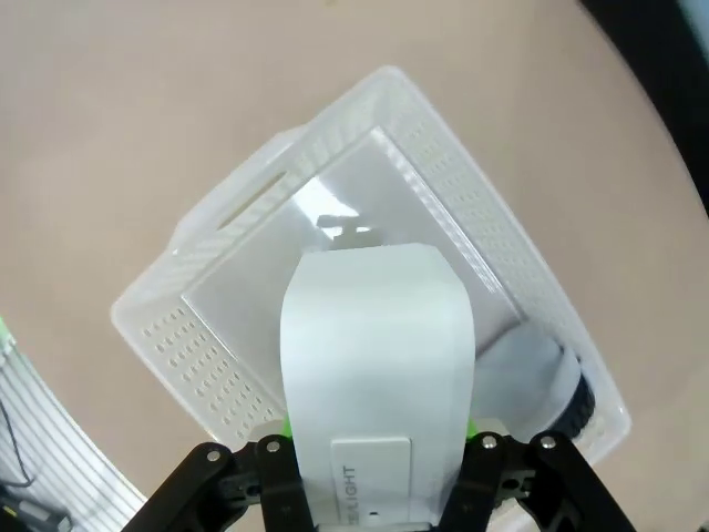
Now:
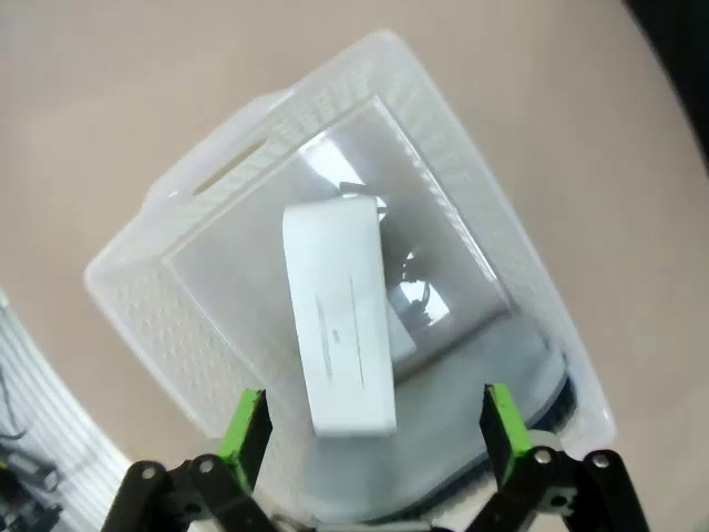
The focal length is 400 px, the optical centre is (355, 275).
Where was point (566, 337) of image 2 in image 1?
[576, 337]
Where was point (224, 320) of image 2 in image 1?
[244, 352]
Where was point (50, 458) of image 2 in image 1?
[62, 504]
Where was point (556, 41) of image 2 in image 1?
[540, 63]
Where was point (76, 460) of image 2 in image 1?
[89, 505]
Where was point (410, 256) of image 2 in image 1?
hidden
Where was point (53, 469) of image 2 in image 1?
[66, 515]
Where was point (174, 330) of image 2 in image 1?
[198, 364]
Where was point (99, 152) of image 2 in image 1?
[109, 192]
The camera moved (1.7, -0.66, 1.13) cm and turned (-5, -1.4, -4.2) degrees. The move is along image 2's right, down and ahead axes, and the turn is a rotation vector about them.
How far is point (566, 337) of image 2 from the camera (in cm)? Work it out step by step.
Same point in image 1: (576, 337)
Lens distortion: too large to triangulate
Depth by eye ≈ 21.0 cm
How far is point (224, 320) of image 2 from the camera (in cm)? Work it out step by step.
Same point in image 1: (244, 352)
Lens distortion: small
With the camera's turn undone = (244, 352) rotated by (5, 1.4, 4.2) degrees = (252, 308)
Disparity in x = 252 - 224 = 28 px
Pixels from centre = 252 - 355 = -103 px
Depth = (focal length * move right - pixels from centre * move ahead) / disparity = (400 * 1.7 - (-103) * 1.13) / 28 = (680 - (-116.39)) / 28 = 796.39 / 28 = 28.4 cm
